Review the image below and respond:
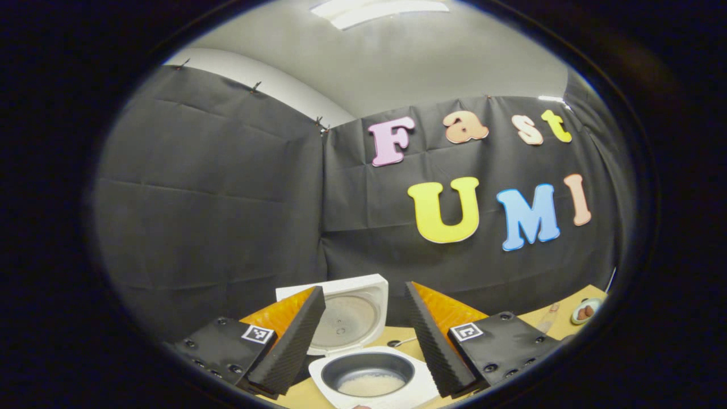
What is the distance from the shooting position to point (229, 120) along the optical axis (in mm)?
626

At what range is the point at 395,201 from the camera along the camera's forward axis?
0.901 metres

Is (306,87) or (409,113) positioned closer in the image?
(409,113)

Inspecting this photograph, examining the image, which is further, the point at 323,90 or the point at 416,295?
the point at 323,90

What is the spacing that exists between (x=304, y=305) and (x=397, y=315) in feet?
2.781

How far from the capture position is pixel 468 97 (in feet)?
2.751

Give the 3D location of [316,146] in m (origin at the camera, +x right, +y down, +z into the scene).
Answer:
(-0.346, -0.490, 1.223)

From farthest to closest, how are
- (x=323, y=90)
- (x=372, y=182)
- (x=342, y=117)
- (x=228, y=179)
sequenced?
(x=342, y=117) > (x=323, y=90) > (x=372, y=182) > (x=228, y=179)

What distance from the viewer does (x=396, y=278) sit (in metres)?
0.791

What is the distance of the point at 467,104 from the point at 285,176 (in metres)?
1.214

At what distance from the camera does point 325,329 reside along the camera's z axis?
1.048 feet

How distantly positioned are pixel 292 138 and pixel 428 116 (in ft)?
2.878

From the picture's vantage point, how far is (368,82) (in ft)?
6.843

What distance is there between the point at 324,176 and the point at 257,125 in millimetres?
589

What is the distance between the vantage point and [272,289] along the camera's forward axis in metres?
0.683

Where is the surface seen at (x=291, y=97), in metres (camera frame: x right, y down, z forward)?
(-0.958, -1.617, 1.831)

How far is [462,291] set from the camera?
25.75 inches
